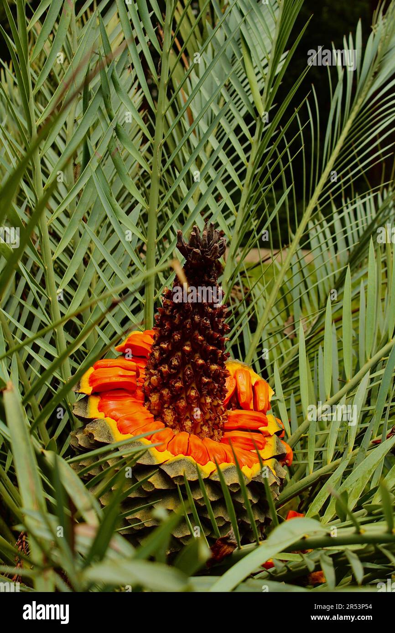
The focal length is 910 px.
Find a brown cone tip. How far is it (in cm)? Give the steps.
Pixel: (191, 344)
Opposite edges: (183, 430), (206, 222)
Size in the image = sqrt((206 - 183)**2 + (430 - 222)**2) = 209 px
Actual size ~ 28.6 cm
Distance = focal length * actual size / size in the image = 910 * 28.6 / 209 = 124.5 cm
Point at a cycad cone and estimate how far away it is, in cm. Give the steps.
Pixel: (185, 410)
Opposite edges: (180, 235), (188, 538)
Size in the image = sqrt((188 - 180)**2 + (538 - 235)**2) = 303 px
Actual size ~ 41.5 cm
Distance = focal length * actual size / size in the image = 910 * 41.5 / 303 = 124.6 cm
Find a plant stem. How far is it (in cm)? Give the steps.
Pixel: (47, 246)
Opposite edges: (27, 63), (70, 397)
Size in the image = sqrt((70 - 27)**2 + (397 - 63)**2) = 337 px
Actual size ~ 49.2 cm
Distance = focal length * actual size / size in the image = 910 * 49.2 / 337 = 132.9 cm
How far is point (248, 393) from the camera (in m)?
1.320
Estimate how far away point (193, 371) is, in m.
1.247
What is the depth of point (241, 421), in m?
1.289
